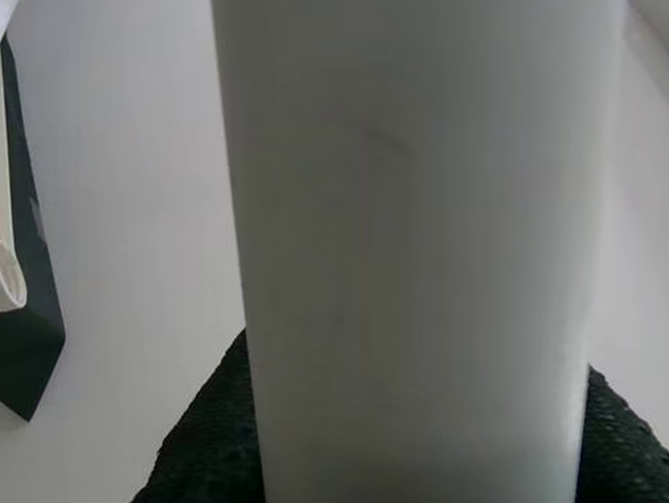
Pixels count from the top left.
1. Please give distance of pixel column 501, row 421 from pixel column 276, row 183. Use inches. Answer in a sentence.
The vector from pixel column 501, row 421 to pixel column 276, row 183 has a length of 1.4 inches.
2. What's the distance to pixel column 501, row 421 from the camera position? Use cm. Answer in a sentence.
Looking through the camera, pixel column 501, row 421 is about 5.4 centimeters away.
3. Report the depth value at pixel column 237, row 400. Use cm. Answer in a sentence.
From the lens, pixel column 237, row 400 is about 6.6 centimeters away.
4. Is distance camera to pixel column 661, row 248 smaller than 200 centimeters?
Yep.
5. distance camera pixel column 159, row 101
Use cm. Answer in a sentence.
Along the camera's viewing axis, pixel column 159, row 101 is 87.0 centimeters out.
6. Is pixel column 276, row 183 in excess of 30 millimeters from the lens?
Yep.
